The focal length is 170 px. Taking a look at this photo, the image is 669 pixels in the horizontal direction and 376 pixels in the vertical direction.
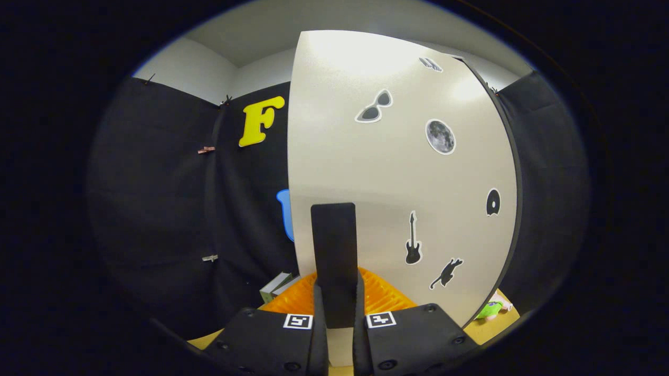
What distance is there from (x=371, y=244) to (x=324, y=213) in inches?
2.58

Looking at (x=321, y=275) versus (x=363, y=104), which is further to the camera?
(x=363, y=104)

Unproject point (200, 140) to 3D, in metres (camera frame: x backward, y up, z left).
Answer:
(-0.719, 0.324, 0.782)

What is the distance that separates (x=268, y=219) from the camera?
75.8 centimetres

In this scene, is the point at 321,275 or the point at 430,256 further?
the point at 430,256

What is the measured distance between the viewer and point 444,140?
143mm

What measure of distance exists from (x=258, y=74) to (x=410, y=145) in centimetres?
114.6

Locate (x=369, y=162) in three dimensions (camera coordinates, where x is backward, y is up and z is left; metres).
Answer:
(-0.149, 0.026, -0.032)

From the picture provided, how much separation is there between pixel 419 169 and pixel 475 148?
8.8cm

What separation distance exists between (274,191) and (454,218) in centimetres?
73.3

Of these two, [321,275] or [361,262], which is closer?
[321,275]

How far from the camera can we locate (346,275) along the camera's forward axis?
109 millimetres

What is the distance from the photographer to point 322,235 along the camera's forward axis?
0.370ft

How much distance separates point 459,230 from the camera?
0.141 m

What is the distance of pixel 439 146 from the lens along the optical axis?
144 mm

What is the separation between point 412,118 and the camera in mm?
145

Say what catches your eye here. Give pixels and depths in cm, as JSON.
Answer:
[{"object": "cabinet door", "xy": [398, 172], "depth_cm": 14.7}, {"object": "door handle", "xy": [333, 262], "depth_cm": 11.1}]

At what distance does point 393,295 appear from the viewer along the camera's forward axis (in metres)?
0.088
